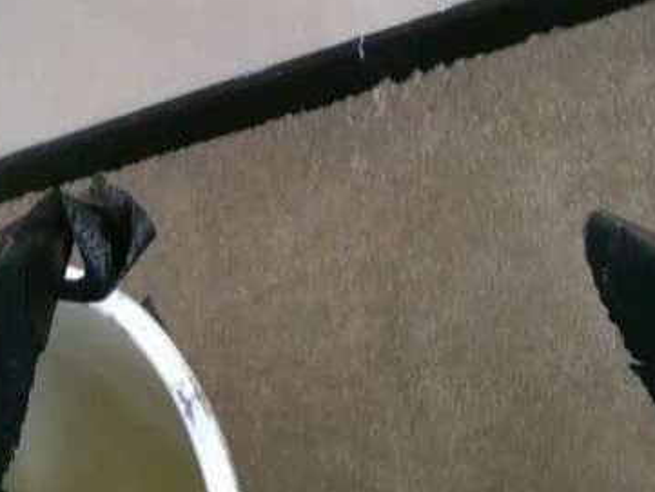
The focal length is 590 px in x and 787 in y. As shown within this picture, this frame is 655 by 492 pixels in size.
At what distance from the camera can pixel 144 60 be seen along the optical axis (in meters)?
0.535

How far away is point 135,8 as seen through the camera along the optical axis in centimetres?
49.6

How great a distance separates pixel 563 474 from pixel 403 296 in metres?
0.153

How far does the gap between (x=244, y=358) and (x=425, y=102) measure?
25.2 cm

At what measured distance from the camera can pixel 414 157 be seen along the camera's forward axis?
55.7cm

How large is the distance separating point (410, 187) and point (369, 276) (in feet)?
0.246

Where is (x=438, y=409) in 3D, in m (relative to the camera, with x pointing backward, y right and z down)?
(-0.473, 0.084, 0.094)

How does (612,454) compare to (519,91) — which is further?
(519,91)

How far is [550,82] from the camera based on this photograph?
0.558 m

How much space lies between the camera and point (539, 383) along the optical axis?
0.467 meters

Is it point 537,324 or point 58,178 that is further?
point 58,178

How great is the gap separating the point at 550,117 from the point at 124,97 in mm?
401

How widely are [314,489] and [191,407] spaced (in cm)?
27.5

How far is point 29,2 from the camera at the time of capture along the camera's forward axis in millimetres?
475

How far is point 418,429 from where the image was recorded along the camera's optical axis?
1.544ft

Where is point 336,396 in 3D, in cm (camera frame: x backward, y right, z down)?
(-49.2, 0.6, 9.2)

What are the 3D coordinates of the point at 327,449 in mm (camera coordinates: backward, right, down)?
(-477, -2, 121)

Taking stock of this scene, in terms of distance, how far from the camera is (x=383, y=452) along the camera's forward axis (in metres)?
0.469

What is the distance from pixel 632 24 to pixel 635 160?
4.48 inches

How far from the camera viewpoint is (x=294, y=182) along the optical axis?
573 mm
